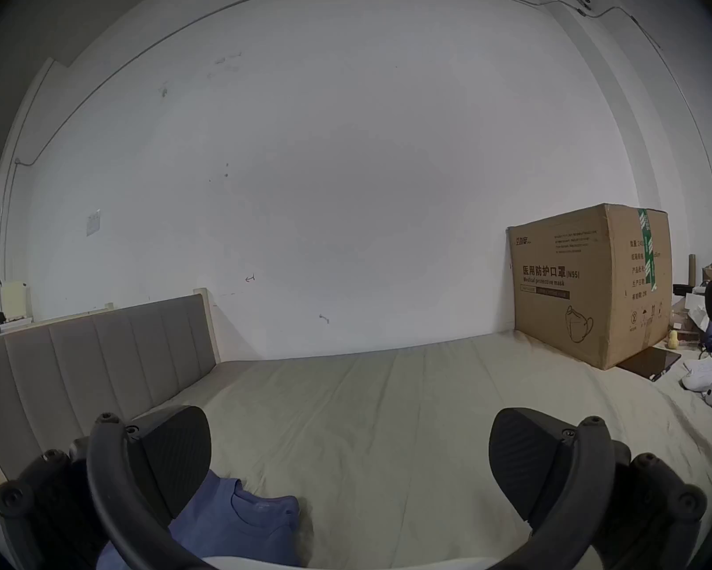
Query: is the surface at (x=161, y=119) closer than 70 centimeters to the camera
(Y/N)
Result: N
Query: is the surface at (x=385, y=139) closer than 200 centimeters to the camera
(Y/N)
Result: Y
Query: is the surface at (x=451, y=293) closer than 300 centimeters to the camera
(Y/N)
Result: Y
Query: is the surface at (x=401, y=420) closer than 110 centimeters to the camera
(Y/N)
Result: Y
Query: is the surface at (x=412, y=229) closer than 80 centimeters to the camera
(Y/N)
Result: N
